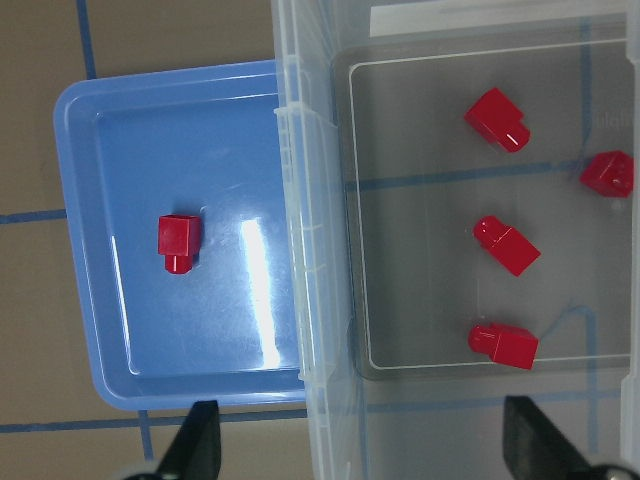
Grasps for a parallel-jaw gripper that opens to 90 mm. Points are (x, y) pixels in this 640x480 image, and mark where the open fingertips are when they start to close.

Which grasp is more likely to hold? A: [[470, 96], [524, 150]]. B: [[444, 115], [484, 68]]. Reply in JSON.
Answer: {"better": "A", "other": "slips"}

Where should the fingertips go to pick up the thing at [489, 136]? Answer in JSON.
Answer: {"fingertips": [[475, 145], [518, 102]]}

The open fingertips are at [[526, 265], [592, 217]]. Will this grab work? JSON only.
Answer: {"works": false, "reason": "finger_hits_object"}

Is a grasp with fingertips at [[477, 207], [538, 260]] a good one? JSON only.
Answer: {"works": true}

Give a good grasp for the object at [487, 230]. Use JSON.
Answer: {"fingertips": [[480, 261], [521, 221]]}

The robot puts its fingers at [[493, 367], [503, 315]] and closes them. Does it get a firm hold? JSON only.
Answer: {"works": true}

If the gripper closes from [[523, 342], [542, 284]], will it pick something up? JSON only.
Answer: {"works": false, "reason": "finger_hits_object"}

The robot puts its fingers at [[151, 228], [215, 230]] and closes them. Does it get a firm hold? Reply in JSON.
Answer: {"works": true}

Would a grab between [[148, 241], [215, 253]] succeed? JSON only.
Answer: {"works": true}

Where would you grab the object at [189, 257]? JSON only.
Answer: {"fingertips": [[156, 241], [208, 245]]}

